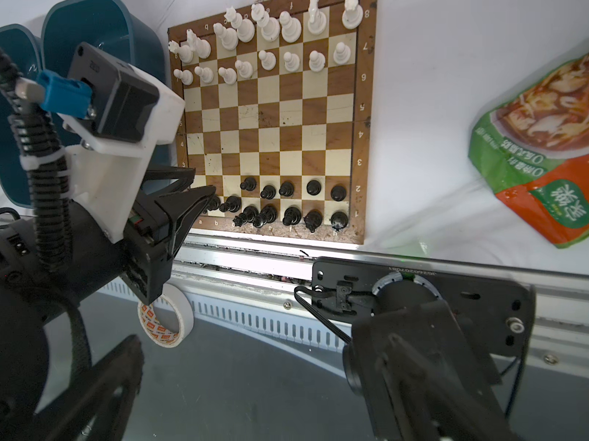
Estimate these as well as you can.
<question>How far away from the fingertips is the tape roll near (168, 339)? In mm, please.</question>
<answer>I estimate 376 mm.</answer>
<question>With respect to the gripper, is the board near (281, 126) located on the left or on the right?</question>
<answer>The answer is right.</answer>
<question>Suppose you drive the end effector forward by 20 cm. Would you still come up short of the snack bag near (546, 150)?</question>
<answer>nope</answer>
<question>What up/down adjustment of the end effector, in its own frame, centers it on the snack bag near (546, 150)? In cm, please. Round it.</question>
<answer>In the gripper's frame, the vertical correction needed to align with the snack bag near (546, 150) is 4 cm up.</answer>
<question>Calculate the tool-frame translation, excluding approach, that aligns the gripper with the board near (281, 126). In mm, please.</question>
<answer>The alignment correction needed for the board near (281, 126) in the gripper frame is 25 mm to the right and 41 mm up.</answer>
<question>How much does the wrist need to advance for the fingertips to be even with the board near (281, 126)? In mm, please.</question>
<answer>222 mm forward.</answer>
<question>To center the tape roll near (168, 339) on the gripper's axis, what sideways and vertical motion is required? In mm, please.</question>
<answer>Move 150 mm to the left and 273 mm down.</answer>
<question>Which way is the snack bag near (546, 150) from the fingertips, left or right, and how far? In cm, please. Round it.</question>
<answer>It comes to 23 cm to the right.</answer>
